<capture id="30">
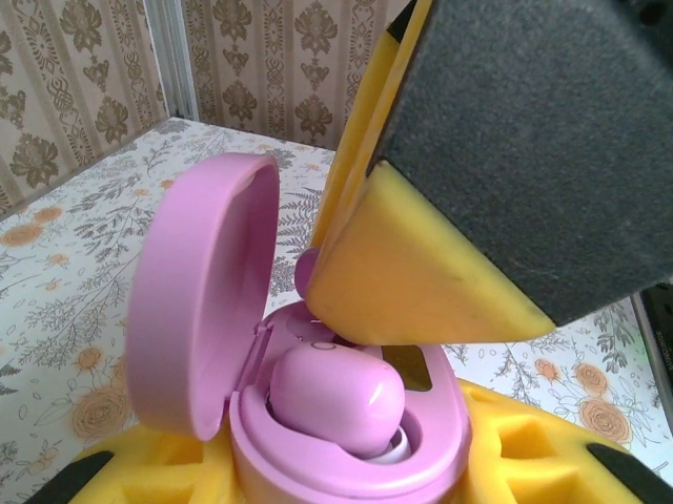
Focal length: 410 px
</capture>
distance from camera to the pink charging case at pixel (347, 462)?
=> ~5.4 centimetres
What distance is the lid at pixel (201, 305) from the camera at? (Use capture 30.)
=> ~4.5 centimetres
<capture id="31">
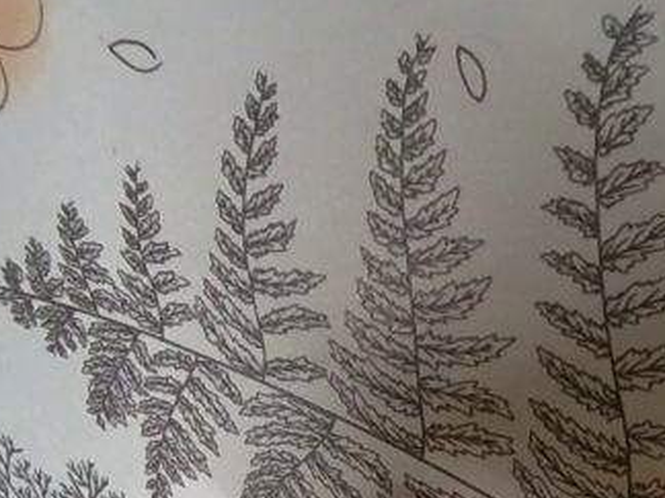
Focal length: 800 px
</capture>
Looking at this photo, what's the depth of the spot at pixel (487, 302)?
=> ~8.1 centimetres
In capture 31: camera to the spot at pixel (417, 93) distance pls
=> ~7.9 centimetres
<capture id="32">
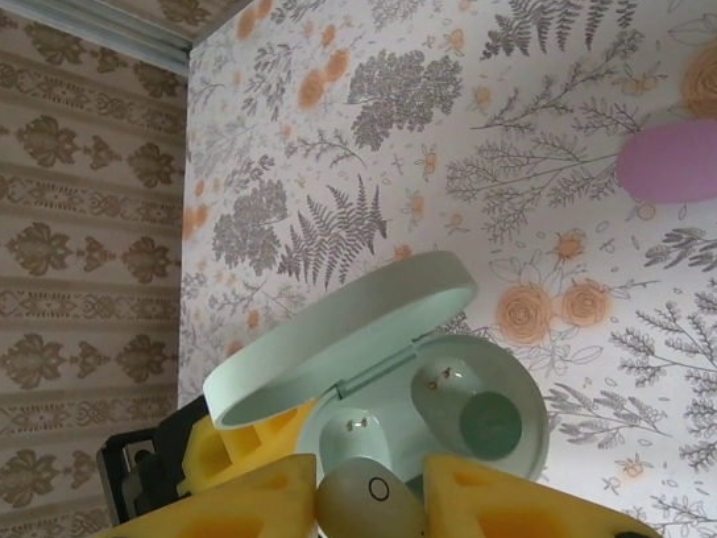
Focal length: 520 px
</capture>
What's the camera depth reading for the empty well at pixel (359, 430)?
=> ~11.5 centimetres
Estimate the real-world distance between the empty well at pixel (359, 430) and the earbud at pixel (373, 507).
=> ~3.1 centimetres
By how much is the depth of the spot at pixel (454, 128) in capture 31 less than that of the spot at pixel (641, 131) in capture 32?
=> 20.0 centimetres
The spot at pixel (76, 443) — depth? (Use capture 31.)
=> ~11.6 centimetres
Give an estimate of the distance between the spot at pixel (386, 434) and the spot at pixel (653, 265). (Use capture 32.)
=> ~24.4 centimetres
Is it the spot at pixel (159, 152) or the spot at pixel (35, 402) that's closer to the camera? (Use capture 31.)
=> the spot at pixel (159, 152)
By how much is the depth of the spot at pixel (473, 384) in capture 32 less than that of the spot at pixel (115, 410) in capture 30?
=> 20.4 centimetres
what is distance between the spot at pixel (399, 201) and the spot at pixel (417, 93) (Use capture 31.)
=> ~1.1 centimetres
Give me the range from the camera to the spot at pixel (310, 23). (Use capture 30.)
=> ~60.8 centimetres
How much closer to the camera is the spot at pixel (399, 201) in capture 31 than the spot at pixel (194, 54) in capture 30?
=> 61.8 centimetres
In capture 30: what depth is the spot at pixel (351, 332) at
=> ~7.9 centimetres
